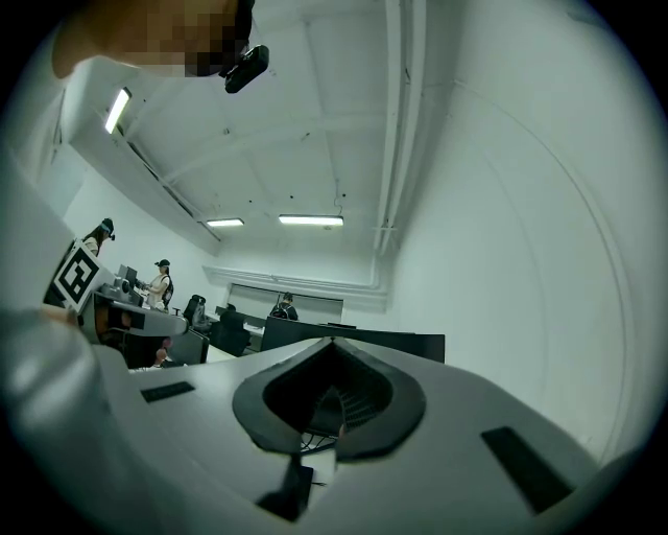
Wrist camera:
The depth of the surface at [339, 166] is 2.29 meters.
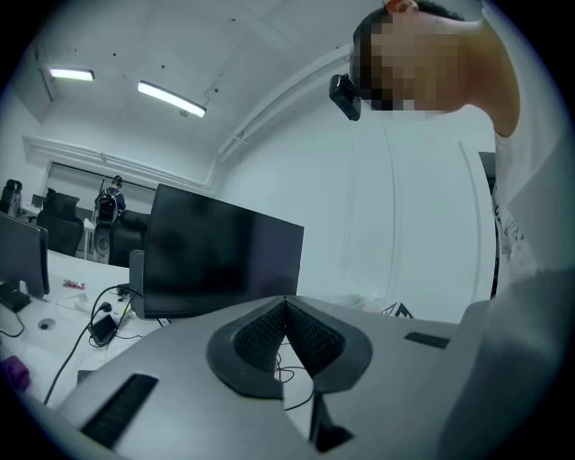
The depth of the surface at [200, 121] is 2.13 meters.
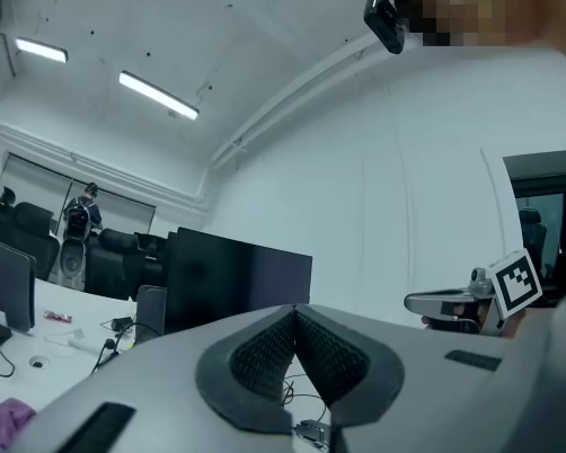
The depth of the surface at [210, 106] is 2.36 meters.
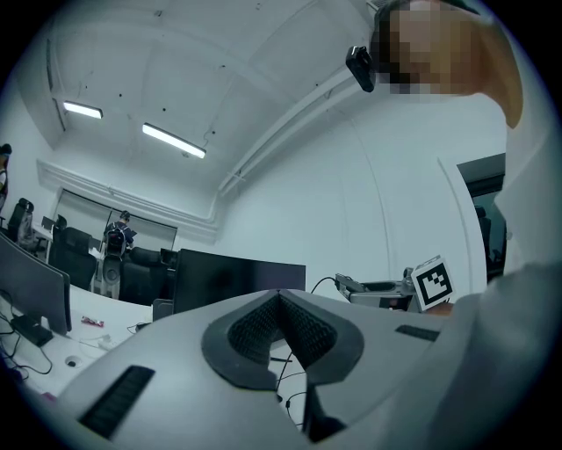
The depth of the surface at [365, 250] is 0.84 meters.
